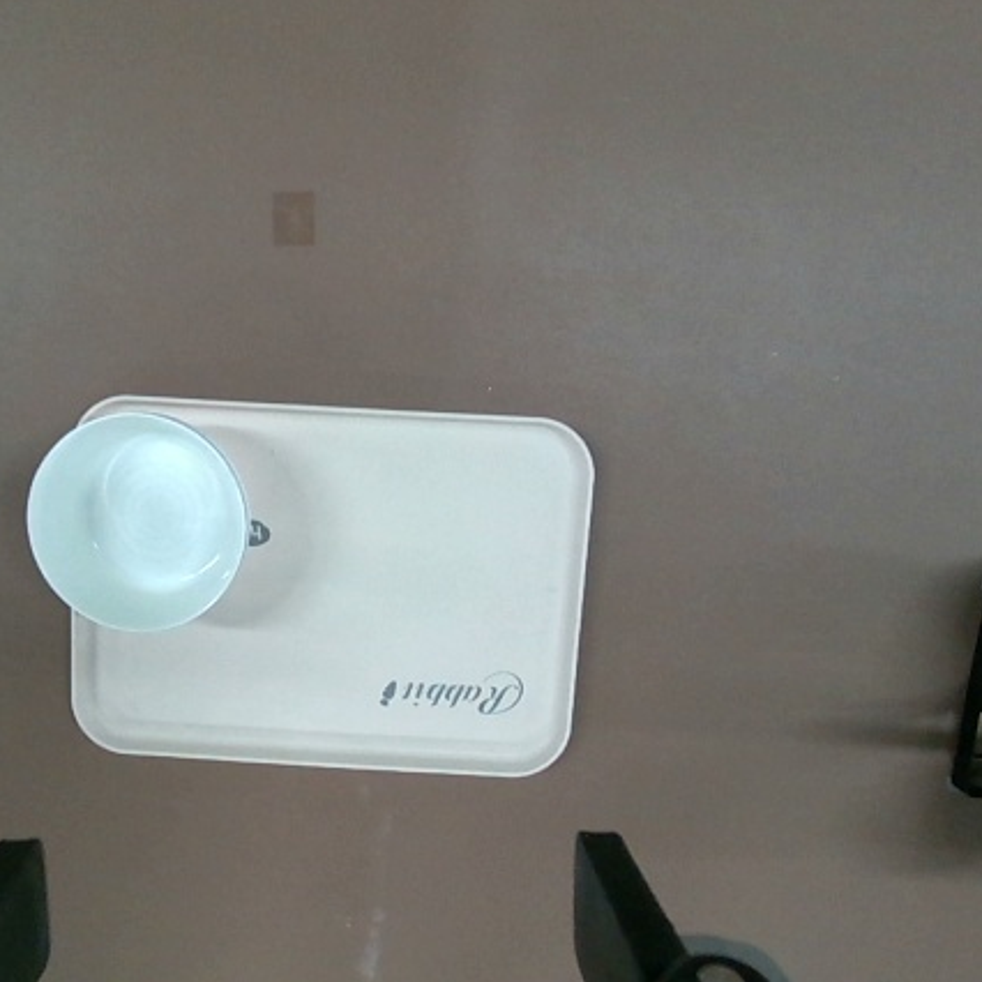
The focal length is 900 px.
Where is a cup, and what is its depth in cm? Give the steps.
Position in the image: (141, 526)
Edge pixels: (51, 452), (224, 591)
Apparent size = √((224 - 51)² + (591 - 452)²) = 222 px
Actual size ≈ 11.9 cm
Distance = focal length · actual size / apparent size = 900 · 11.9 / 222 = 48.2 cm
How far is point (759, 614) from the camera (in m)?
0.541
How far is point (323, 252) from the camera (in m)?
0.514
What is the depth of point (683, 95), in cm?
49.6
